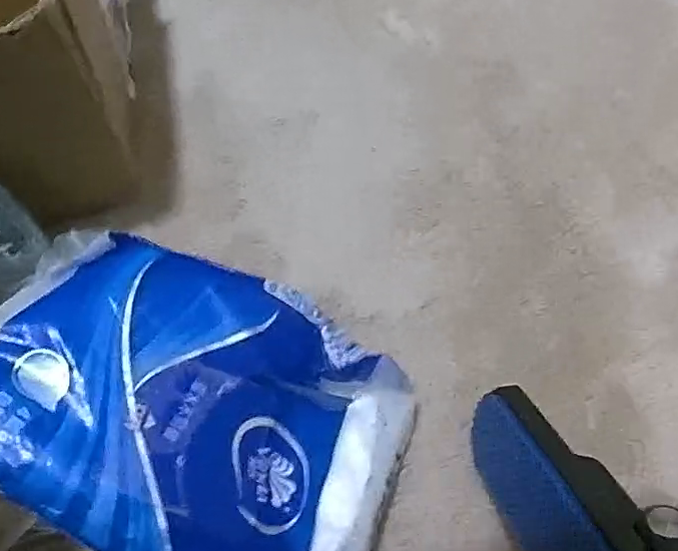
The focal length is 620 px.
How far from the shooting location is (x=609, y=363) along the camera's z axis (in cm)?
12.6

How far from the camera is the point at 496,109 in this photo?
0.555 feet

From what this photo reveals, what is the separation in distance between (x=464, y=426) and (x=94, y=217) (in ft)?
0.372

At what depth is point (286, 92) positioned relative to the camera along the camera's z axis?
183 mm

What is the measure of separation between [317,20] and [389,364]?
0.131 metres

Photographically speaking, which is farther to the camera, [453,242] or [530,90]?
[530,90]

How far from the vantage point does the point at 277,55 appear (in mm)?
193

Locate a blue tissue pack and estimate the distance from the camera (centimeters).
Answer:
[171,439], 9.1 centimeters

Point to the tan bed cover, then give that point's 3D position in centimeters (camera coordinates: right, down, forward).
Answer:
(632,116), at (8.8, -4.3, 16.2)

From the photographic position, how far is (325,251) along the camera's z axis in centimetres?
15.1

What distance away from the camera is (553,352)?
12.9 cm

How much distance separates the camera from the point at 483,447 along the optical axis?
0.114 meters

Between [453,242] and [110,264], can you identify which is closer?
[110,264]

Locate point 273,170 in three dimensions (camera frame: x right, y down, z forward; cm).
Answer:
(-1.8, -2.9, 16.7)

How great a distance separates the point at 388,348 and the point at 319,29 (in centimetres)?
11.8

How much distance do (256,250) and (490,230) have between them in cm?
5.8

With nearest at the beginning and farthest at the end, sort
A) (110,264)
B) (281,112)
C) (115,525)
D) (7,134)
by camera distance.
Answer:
(115,525) < (110,264) < (7,134) < (281,112)

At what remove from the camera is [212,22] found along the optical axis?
0.686 feet

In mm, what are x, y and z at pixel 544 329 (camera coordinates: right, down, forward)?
(46, 12, 132)
